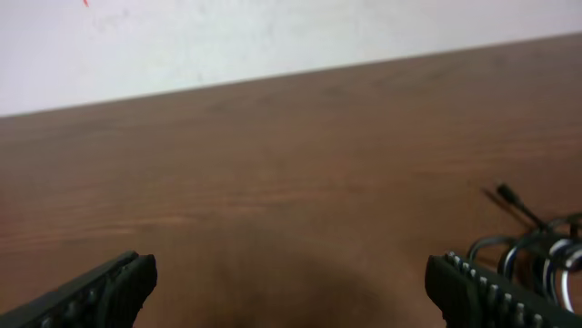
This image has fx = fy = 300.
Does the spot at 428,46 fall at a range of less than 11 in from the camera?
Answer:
No
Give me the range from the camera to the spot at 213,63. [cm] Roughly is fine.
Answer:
I'd estimate 55 cm.
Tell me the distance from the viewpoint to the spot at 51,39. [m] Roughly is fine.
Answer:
Approximately 0.48 m.
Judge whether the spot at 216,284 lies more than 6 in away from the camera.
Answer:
Yes
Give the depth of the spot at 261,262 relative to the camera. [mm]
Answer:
The camera is 258 mm from the spot at 261,262.
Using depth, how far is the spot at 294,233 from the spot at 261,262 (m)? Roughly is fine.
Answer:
The distance is about 0.04 m.
